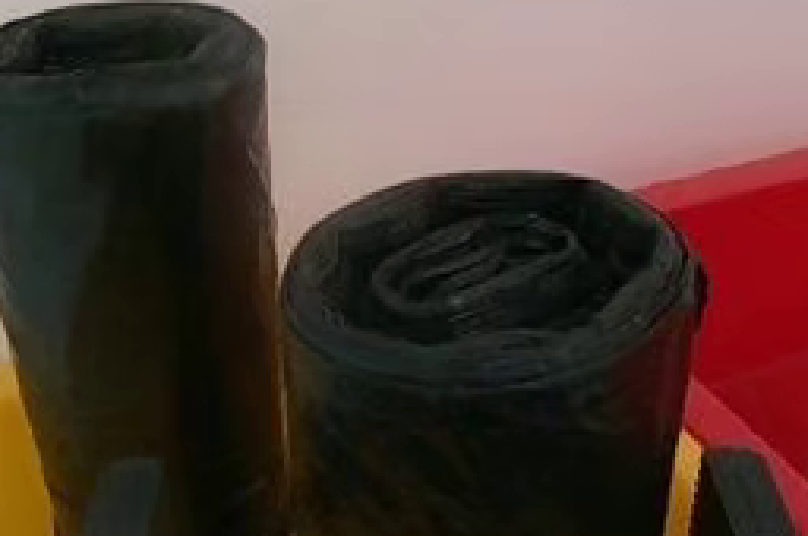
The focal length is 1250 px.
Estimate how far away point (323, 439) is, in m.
0.138
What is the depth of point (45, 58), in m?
0.197
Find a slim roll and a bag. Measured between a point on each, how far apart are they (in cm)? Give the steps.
Slim roll: at (108, 285), depth ≈ 19.3 cm
Bag: at (490, 408), depth ≈ 12.6 cm
Difference across the image ≈ 5.6 cm
Depth difference = 19.3 - 12.6 = 6.7 cm
Total distance = sqrt(difference across the image^2 + depth difference^2) = sqrt(5.6^2 + 6.7^2) = 8.7 cm
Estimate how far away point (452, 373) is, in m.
0.126
